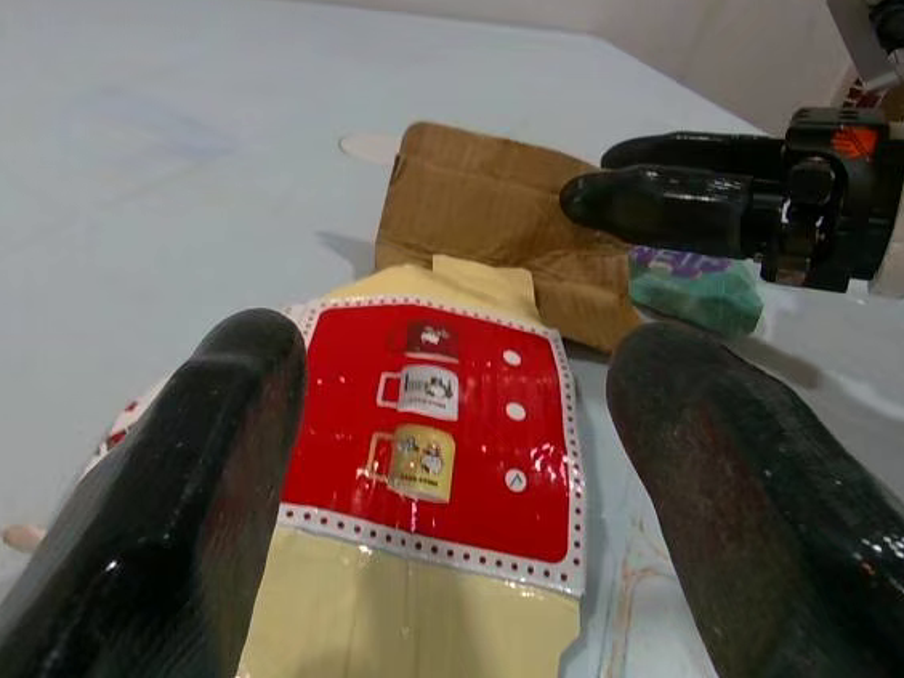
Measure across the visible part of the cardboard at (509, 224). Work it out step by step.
Real size: about 10.8 cm
Edge pixels: (390, 181), (628, 268)
Apparent size = sqrt((628 - 390)^2 + (268 - 181)^2) = 253 px
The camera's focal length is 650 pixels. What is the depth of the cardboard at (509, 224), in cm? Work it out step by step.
Distance = focal length * real size / apparent size = 650 * 10.8 / 253 = 27.7 cm
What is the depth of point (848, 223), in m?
0.211
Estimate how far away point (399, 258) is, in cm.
25.6
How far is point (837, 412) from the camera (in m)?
0.240
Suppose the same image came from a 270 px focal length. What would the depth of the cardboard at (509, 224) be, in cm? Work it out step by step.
Distance = focal length * real size / apparent size = 270 * 10.8 / 253 = 11.5 cm
